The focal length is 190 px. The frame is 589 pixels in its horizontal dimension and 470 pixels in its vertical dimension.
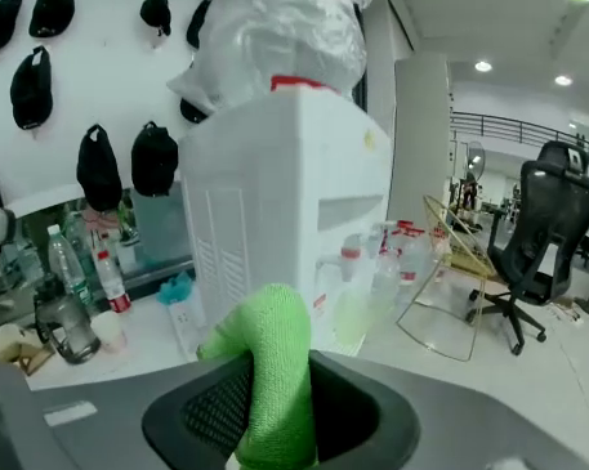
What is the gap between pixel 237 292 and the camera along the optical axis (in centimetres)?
27.3

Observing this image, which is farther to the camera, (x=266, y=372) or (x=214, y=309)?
(x=214, y=309)

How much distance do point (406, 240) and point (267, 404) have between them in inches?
52.64

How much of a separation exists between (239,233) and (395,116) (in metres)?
1.80

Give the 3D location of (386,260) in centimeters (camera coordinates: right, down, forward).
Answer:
(42.9, 11.4, 86.8)

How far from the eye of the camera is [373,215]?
0.34m

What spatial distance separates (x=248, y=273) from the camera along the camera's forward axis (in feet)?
0.80

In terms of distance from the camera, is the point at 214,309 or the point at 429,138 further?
the point at 429,138

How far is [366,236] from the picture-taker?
0.32 metres

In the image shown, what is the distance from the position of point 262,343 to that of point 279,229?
4.64 inches

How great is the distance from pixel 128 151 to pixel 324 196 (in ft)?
2.36

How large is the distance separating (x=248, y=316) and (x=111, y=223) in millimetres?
860

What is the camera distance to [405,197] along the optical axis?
153.2 centimetres

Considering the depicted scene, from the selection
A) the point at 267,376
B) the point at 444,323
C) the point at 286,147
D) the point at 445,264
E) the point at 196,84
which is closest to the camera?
the point at 267,376

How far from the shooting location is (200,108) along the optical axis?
1.025 feet

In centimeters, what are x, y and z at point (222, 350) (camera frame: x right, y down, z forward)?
(-4.5, 7.3, 10.5)

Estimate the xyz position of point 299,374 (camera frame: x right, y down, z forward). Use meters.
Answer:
(0.003, 0.069, 0.083)

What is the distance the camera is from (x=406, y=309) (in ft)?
3.74

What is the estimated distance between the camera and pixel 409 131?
1401 millimetres

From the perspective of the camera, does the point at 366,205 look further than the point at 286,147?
Yes

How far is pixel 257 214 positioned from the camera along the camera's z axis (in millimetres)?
205

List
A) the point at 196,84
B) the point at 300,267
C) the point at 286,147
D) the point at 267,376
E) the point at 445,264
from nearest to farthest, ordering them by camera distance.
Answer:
the point at 267,376, the point at 286,147, the point at 300,267, the point at 196,84, the point at 445,264

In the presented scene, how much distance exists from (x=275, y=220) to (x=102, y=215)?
2.649 ft
